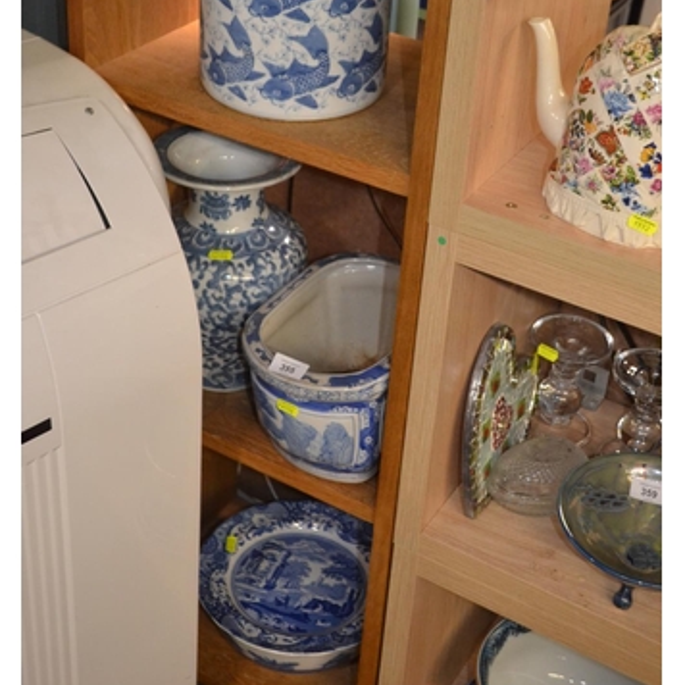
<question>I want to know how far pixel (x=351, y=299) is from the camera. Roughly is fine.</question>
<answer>83 in</answer>
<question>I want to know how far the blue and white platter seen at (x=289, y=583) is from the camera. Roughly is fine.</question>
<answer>89 in</answer>
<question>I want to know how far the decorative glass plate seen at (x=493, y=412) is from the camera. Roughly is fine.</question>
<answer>76 in</answer>
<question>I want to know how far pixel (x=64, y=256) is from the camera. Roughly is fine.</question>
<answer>64 in</answer>
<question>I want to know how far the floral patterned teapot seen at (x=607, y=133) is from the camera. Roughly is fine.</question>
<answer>65 in</answer>
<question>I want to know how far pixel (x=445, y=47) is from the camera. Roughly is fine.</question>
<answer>65 in</answer>
